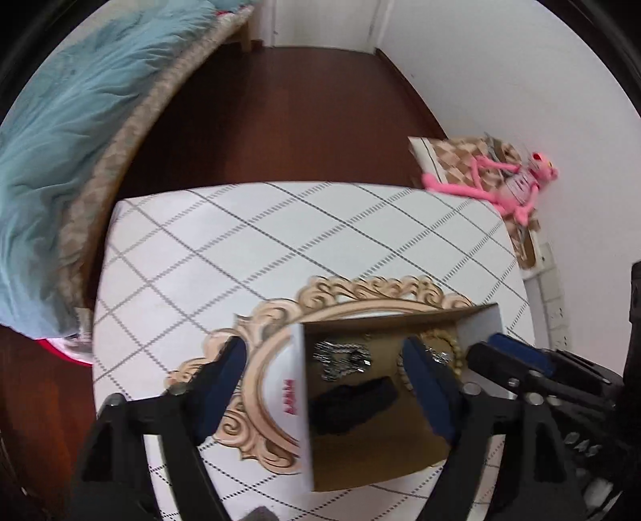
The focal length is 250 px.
(1) Locate the open cardboard box with one point.
Solution: [303, 403]
(2) Could you figure out which of pixel [461, 322] and the pink plush toy is farther away? Reply in plain English.
Solution: The farther one is the pink plush toy.
(3) depth of pixel [379, 216]
Reply in plain English.
Solution: Maybe 27.6 cm.
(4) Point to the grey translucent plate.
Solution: I can't find the grey translucent plate in this picture.
(5) Depth of the white patterned table @ [261, 257] from the viewer? Reply in plain English.
Solution: It's about 24.2 cm away.
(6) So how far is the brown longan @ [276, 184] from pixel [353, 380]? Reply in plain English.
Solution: I can't find the brown longan in this picture.
